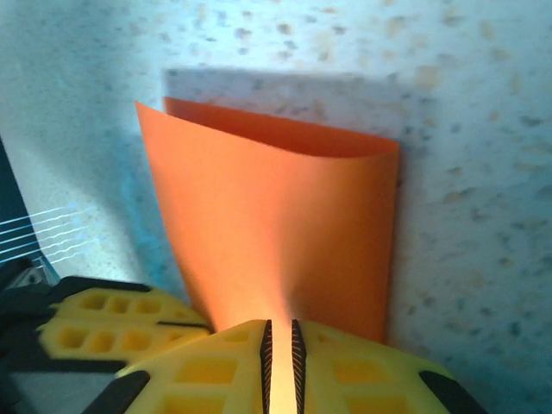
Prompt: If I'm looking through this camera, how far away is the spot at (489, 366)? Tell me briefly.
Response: About 63 mm.

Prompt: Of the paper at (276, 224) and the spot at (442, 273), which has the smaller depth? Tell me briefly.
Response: The spot at (442, 273) is closer.

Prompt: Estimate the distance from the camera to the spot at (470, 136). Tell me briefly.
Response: The camera is 54 mm from the spot at (470, 136).

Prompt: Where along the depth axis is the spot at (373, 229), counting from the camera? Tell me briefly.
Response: It's 69 mm away.

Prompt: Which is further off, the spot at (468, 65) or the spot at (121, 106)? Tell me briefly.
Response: It would be the spot at (121, 106).

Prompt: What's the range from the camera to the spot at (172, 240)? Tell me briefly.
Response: Looks like 151 mm.

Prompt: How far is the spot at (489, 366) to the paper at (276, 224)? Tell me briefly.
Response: Somewhere around 54 mm.

